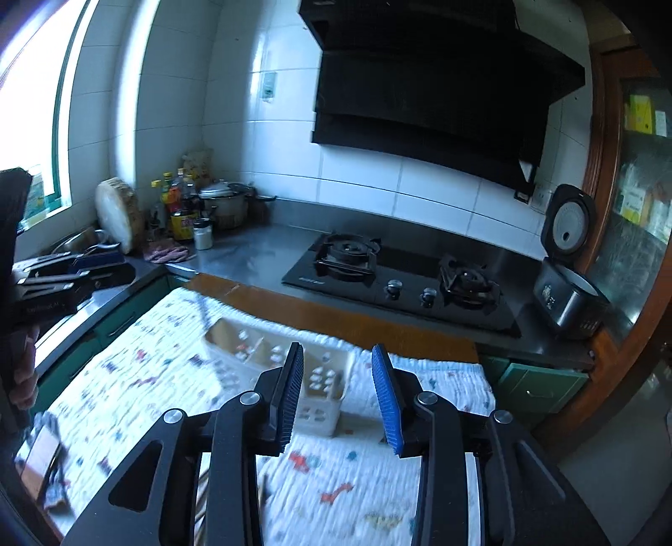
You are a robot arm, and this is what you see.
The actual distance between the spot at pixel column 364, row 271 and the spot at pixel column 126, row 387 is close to 28.2 inches.
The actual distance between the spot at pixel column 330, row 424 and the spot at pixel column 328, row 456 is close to 2.1 inches.
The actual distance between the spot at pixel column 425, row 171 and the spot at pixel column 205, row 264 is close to 34.3 inches.
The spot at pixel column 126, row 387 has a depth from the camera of 13.0 inches.
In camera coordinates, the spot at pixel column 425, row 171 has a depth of 35.4 inches.
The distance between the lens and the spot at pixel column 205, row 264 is 30.3 inches.
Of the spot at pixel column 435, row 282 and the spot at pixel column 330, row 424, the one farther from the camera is the spot at pixel column 435, row 282.
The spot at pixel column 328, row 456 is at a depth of 12.3 inches.
